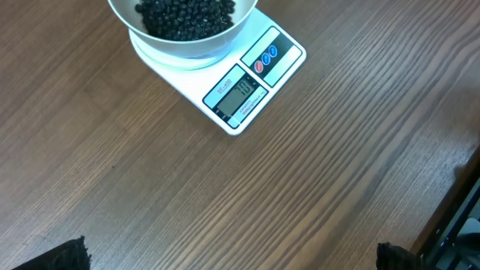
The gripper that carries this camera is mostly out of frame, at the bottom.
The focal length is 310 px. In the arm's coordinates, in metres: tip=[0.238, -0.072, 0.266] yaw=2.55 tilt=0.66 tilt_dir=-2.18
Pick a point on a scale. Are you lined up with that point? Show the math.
Scale: at (248, 75)
Where the gripper would land if it went straight down: (234, 225)
Error right in the image ≈ 0.015 m
Error up in the image ≈ 0.182 m
Image right, in the arm's axes = (cos(yaw), sin(yaw)) = (cos(2.55), sin(2.55)) = (-0.830, 0.558)
Image up, in the arm's axes = (-sin(yaw), cos(yaw)) = (-0.558, -0.830)
Move = error right · image right + error up · image up = 0.015 · (-0.830, 0.558) + 0.182 · (-0.558, -0.830) = (-0.114, -0.143) m
Target = tip + move = (0.238, -0.072) + (-0.114, -0.143) = (0.124, -0.215) m
Distance to move = √((-0.114)² + (-0.143)²) = 0.183 m
Lined up (within 0.02 m)? 0.183 ≥ 0.02, so no
